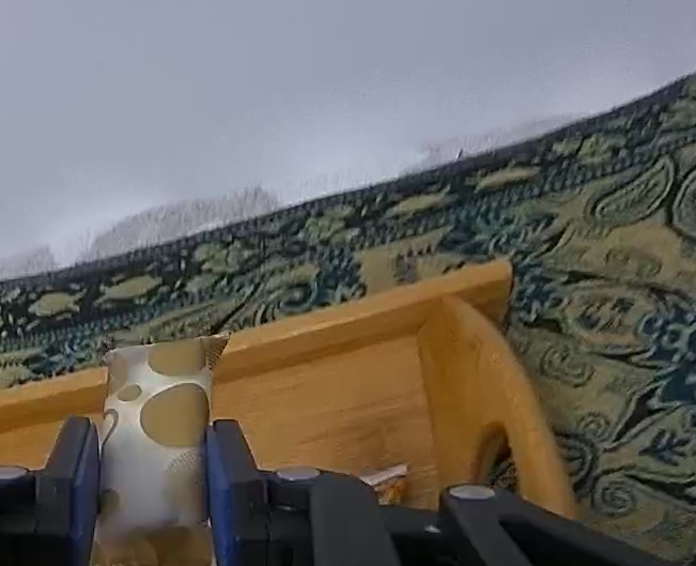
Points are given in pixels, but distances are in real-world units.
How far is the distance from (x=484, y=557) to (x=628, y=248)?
0.28 meters

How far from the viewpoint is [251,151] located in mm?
510

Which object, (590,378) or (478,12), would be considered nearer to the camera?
(590,378)

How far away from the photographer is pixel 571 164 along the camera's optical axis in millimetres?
413

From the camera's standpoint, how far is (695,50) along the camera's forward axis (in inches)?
18.94

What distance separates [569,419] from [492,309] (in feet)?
0.19

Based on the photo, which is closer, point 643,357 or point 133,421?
point 133,421

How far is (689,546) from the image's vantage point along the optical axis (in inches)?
8.70

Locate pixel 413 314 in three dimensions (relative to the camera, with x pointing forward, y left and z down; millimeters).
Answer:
(315, -26, 12)

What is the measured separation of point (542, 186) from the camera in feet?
1.29

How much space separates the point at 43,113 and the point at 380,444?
0.34 m

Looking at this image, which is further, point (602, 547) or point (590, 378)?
point (590, 378)

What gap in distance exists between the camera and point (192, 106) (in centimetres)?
48.9

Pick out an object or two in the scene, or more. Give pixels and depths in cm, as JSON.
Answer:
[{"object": "tray", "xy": [441, 354], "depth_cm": 29.7}]

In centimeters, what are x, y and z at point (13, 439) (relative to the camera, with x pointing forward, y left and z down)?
(34.0, 15.1, 7.4)

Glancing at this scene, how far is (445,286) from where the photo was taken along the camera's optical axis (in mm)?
313

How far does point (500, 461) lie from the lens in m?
0.25

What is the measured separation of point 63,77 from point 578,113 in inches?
13.18
